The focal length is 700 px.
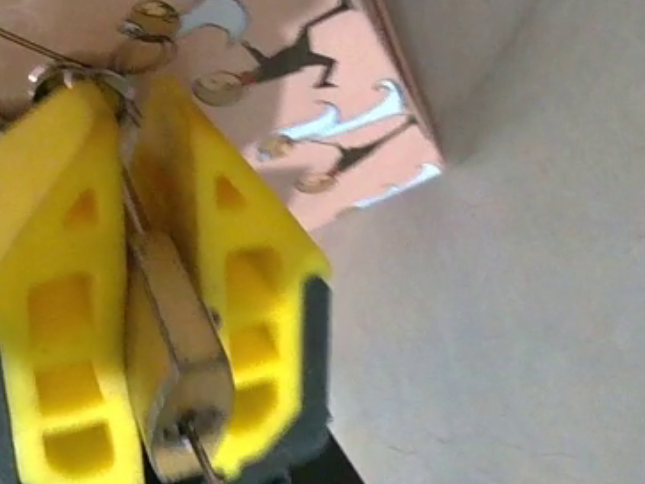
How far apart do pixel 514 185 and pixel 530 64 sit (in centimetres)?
3.3

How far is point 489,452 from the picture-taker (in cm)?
23.5

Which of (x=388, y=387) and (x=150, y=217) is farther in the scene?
(x=388, y=387)

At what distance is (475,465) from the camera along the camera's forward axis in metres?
0.245

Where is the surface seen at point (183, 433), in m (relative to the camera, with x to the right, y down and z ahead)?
(-0.020, 0.028, 0.099)

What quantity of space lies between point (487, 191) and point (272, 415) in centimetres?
12.1

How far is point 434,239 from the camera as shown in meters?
0.252

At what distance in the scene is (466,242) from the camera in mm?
232

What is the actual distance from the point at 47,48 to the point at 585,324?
5.64 inches

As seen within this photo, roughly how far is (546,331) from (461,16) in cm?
9.7

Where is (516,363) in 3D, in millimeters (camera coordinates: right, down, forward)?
(58, 37, 215)

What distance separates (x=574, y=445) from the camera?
0.194 metres

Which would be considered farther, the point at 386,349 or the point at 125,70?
the point at 386,349

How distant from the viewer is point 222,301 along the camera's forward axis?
0.108m

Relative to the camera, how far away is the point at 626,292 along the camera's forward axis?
0.559 ft

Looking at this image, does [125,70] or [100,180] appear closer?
[100,180]

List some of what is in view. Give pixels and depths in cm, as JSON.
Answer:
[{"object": "padlock", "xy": [178, 353], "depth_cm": 9.2}]

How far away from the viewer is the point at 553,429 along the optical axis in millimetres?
202
